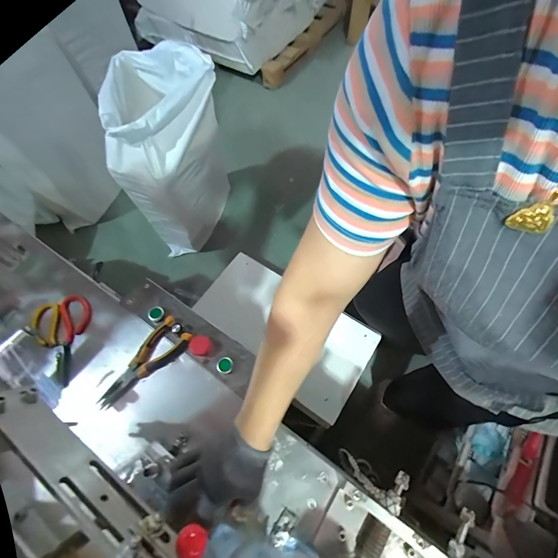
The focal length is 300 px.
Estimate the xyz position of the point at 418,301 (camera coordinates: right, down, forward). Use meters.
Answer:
(0.252, 0.042, 0.542)

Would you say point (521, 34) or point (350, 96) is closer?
point (521, 34)

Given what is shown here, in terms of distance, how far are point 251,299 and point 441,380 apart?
0.604 m

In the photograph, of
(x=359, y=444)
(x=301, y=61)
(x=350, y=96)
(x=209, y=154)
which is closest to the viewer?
(x=350, y=96)

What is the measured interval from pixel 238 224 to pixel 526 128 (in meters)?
1.461

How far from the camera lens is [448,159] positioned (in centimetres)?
18.4

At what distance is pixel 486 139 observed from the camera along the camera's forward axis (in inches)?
6.67

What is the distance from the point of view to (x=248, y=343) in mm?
1003

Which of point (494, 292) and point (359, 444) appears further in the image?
point (359, 444)

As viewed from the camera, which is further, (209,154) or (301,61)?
(301,61)

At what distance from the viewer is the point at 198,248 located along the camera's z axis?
4.560 ft

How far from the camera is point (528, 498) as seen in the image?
1.862ft

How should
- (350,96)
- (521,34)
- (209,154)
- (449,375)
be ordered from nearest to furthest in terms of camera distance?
(521,34), (350,96), (449,375), (209,154)

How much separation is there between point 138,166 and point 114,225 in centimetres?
69.1

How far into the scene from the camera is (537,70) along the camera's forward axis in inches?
5.81

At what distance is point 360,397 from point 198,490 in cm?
85.7

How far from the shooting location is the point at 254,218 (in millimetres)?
1660

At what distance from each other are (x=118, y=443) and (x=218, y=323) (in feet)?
1.652

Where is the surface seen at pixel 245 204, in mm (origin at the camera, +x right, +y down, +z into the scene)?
(-184, -415, 1661)

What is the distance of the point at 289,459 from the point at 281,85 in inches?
81.98

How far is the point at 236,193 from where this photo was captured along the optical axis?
1.630 metres

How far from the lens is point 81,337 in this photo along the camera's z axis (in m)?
0.589

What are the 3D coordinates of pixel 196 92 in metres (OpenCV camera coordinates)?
(-0.257, -0.578, 0.928)
